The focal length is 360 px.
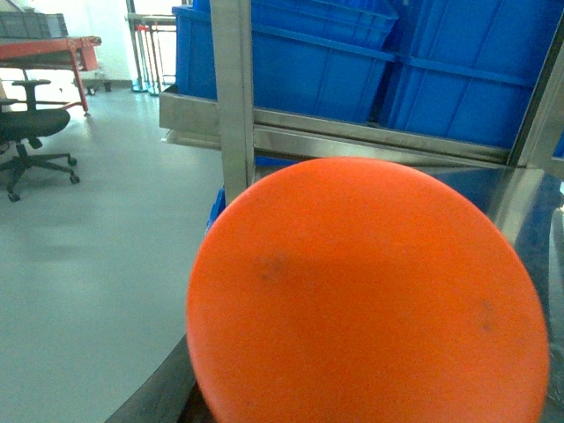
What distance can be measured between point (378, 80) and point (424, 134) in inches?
6.22

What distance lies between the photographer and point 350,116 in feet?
2.726

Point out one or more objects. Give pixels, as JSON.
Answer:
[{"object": "office chair", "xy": [31, 132]}]

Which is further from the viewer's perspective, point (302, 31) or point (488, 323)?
point (302, 31)

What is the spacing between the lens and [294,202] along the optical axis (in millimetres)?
70

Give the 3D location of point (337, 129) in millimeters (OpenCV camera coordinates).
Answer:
(106, -189, 758)

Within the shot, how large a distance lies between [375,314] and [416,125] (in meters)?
0.810

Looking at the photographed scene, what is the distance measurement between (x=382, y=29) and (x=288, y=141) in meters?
0.310

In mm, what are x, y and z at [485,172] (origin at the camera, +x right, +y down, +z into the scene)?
(414, -96, 737)

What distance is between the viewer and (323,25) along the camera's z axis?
0.733 meters

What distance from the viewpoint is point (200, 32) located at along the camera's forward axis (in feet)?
2.305

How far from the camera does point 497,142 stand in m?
0.811

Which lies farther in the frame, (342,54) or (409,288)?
(342,54)

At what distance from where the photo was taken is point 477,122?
0.788 meters

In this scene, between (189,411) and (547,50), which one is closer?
(189,411)

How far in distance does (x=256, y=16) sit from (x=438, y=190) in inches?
30.00

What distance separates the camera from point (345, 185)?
71 millimetres

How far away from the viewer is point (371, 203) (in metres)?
0.069
